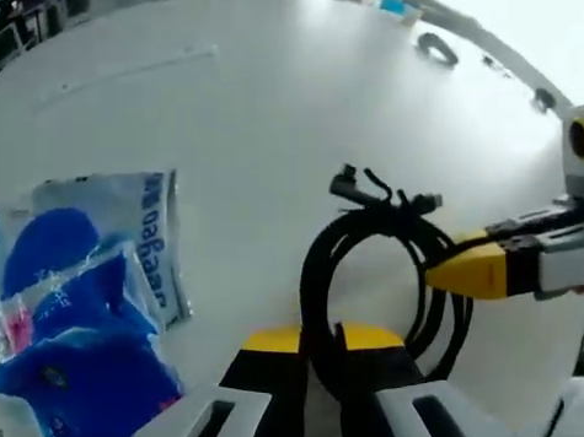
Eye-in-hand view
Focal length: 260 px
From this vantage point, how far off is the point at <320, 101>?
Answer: That's 10 in.
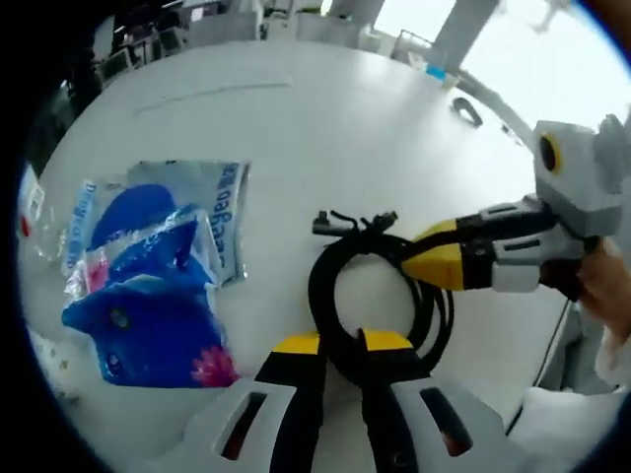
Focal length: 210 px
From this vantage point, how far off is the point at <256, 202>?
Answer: That's 6 in.
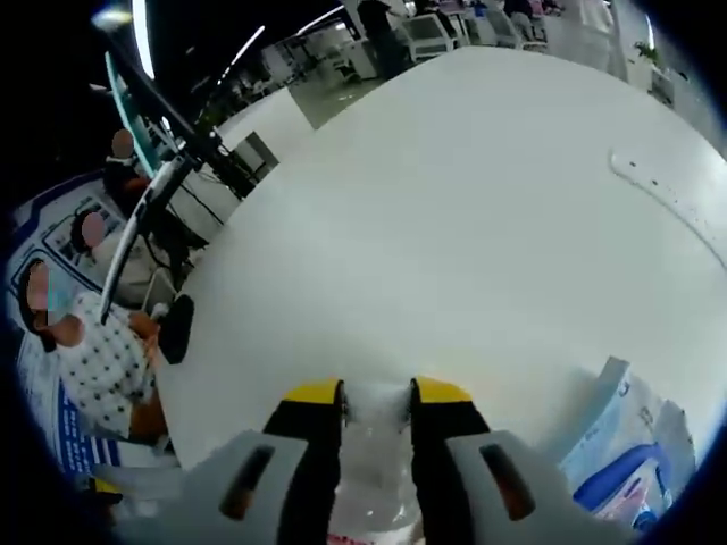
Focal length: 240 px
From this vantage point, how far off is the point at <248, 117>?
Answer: That's 46 in.
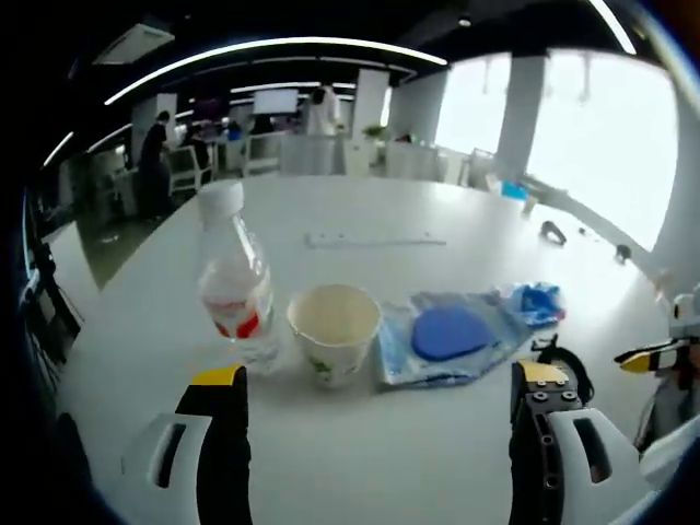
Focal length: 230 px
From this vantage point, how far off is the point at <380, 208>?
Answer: That's 25 in.
